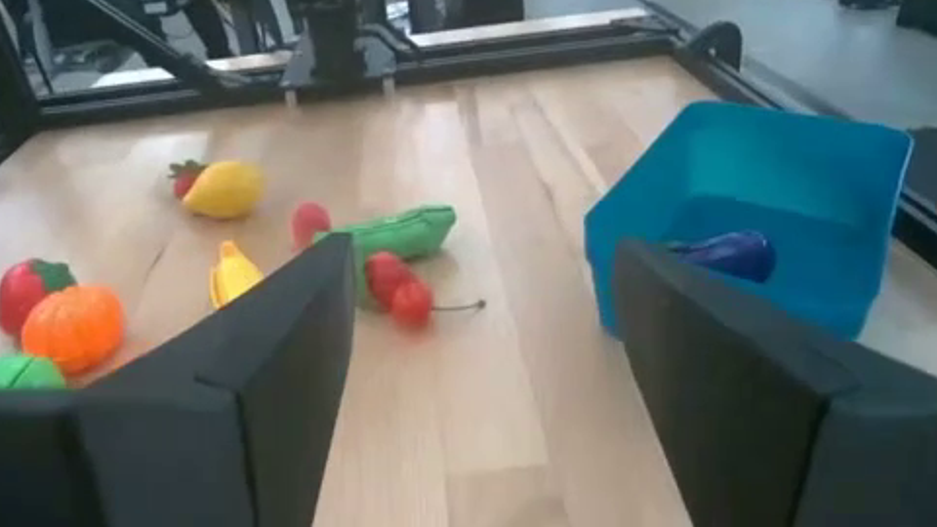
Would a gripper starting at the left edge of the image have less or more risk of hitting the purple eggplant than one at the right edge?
less
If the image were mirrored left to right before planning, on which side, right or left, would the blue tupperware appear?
left
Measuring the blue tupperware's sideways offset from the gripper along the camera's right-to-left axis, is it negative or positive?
negative
